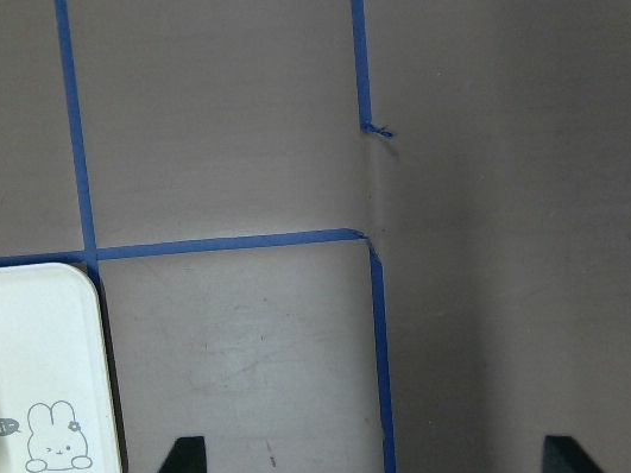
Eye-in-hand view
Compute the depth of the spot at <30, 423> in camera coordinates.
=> Around 48.8 centimeters
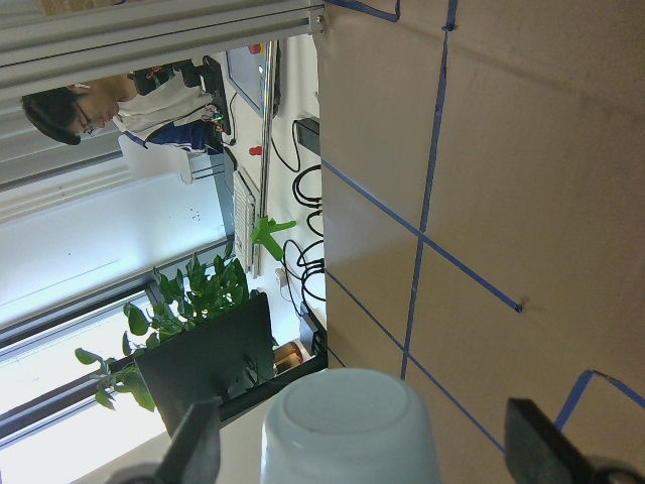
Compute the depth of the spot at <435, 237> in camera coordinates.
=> Around 58.2 centimeters
